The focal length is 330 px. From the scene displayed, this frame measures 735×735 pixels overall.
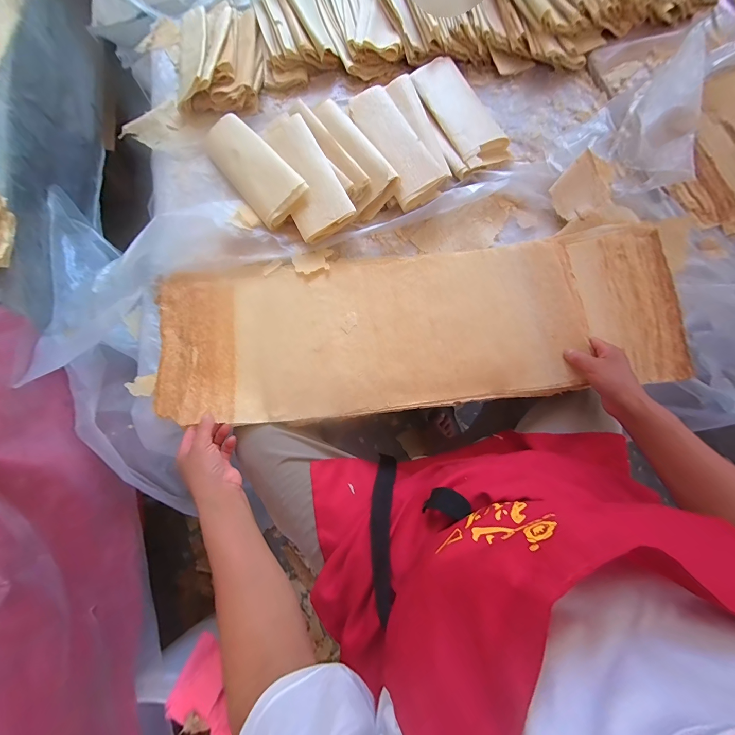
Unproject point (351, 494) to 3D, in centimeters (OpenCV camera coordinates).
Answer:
(-2.4, 19.0, 49.0)

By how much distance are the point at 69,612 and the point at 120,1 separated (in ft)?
4.78

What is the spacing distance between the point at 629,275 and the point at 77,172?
1.22 metres

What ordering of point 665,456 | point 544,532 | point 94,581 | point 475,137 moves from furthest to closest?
point 475,137
point 94,581
point 665,456
point 544,532

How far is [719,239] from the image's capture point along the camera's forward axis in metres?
0.60

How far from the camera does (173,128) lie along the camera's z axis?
27.89 inches

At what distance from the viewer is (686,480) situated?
0.39m

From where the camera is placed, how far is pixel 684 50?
1.983 feet

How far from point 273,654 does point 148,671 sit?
40.2 centimetres

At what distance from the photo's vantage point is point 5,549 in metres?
0.41

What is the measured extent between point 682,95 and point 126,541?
51.31 inches

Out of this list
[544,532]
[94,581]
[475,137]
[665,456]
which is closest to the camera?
[544,532]

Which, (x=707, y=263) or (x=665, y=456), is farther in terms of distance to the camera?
(x=707, y=263)

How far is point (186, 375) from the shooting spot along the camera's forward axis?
549 mm

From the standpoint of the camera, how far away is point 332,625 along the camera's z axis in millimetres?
410

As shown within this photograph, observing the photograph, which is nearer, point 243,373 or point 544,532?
point 544,532

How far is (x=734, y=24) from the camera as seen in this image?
0.74 meters

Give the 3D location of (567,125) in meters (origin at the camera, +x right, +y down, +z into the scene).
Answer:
(0.437, -0.527, 0.713)

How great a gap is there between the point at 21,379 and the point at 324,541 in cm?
51.4

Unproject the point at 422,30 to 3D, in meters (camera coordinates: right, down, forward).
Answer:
(0.120, -0.729, 0.708)

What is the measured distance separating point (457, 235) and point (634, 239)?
311 mm

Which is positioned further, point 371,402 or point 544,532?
point 371,402

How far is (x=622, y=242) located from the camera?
0.59 meters
